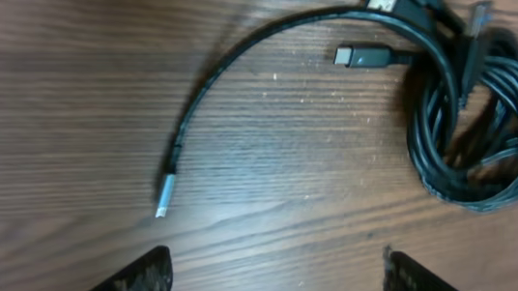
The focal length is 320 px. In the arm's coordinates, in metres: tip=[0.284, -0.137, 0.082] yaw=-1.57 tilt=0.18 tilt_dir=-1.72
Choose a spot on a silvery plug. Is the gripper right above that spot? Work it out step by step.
Silvery plug: pixel (167, 195)
Going straight down, the gripper lands at: (253, 140)
Gap right in the image ≈ -0.049 m
Gap up in the image ≈ -0.028 m
Image right, in the arm's axes = (cos(yaw), sin(yaw)) = (cos(-1.57), sin(-1.57)) = (0.001, -1.000)
Image up, in the arm's axes = (-sin(yaw), cos(yaw)) = (1.000, 0.001)
Move = gap right × image right + gap up × image up = -0.049 × (0.001, -1.000) + (-0.028) × (1.000, 0.001) = (-0.028, 0.049) m
Target = tip + move = (0.284, -0.137) + (-0.028, 0.049) = (0.256, -0.088) m
Length of the move = √((-0.028)² + 0.049²) = 0.056 m
Lined up (within 0.02 m)? 0.056 ≥ 0.02, so no
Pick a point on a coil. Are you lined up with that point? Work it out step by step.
Coil: pixel (490, 124)
Going straight down, the gripper lands at: (253, 140)
Gap right in the image ≈ 0.142 m
Gap up in the image ≈ 0.003 m
Image right, in the arm's axes = (cos(yaw), sin(yaw)) = (cos(-1.57), sin(-1.57)) = (0.001, -1.000)
Image up, in the arm's axes = (-sin(yaw), cos(yaw)) = (1.000, 0.001)
Move = gap right × image right + gap up × image up = 0.142 × (0.001, -1.000) + 0.003 × (1.000, 0.001) = (0.003, -0.142) m
Target = tip + move = (0.284, -0.137) + (0.003, -0.142) = (0.287, -0.279) m
Length of the move = √(0.003² + (-0.142)²) = 0.142 m
Lined up (within 0.02 m)? 0.142 ≥ 0.02, so no
